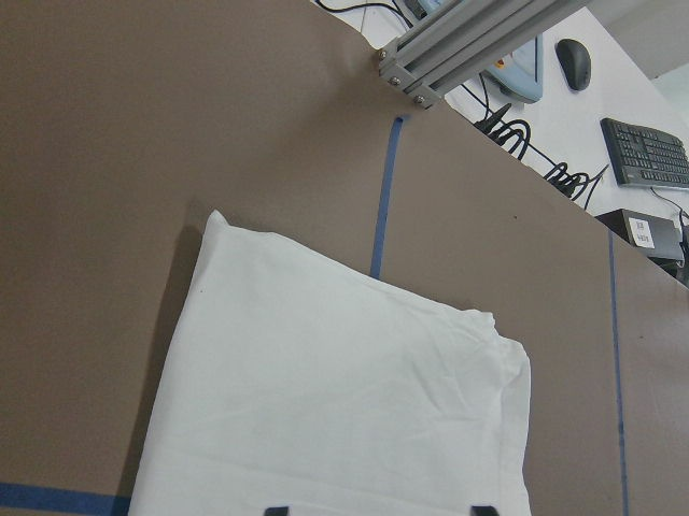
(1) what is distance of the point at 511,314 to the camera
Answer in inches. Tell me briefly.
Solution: Looks like 20.0 in.
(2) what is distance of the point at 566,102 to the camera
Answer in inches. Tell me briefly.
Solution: Looks like 37.0 in.
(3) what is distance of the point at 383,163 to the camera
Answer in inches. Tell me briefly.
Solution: Looks like 17.4 in.
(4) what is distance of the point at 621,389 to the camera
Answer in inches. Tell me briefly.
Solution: Looks like 24.2 in.
